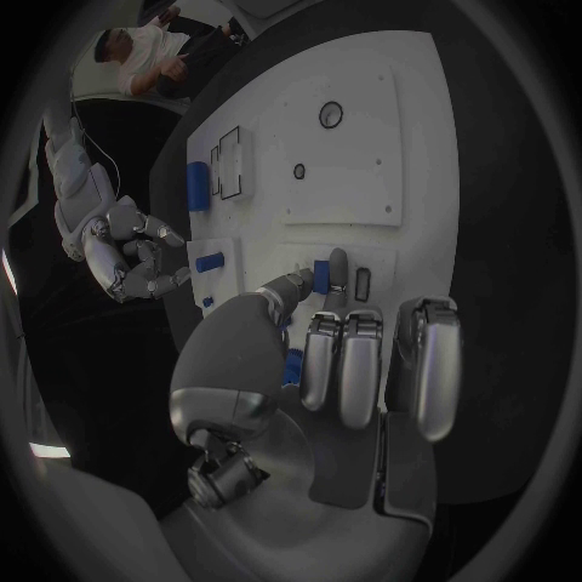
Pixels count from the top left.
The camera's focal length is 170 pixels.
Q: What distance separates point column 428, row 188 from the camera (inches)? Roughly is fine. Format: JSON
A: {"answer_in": 4}
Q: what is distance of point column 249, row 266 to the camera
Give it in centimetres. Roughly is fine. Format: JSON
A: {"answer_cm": 21}
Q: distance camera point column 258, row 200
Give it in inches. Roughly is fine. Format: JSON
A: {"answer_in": 7}
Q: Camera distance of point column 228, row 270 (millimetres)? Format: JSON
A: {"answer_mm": 219}
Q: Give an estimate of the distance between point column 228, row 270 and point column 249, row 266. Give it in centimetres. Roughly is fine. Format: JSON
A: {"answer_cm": 3}
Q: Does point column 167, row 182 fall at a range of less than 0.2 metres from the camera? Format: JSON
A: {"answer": false}
